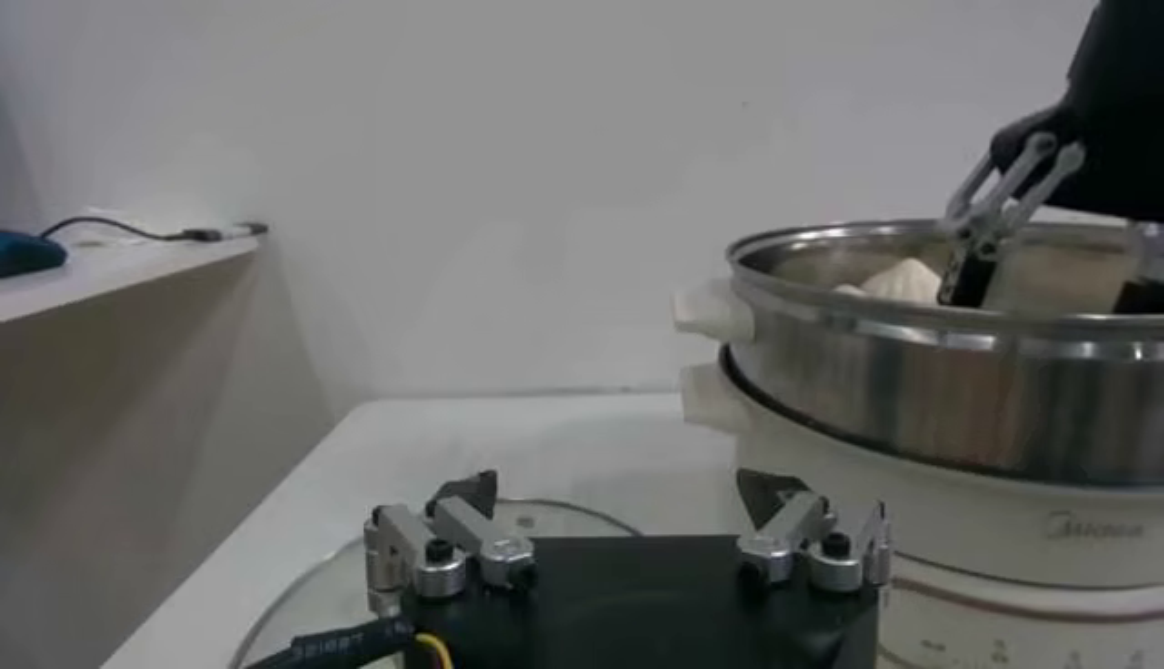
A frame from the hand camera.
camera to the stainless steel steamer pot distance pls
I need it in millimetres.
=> 235 millimeters.
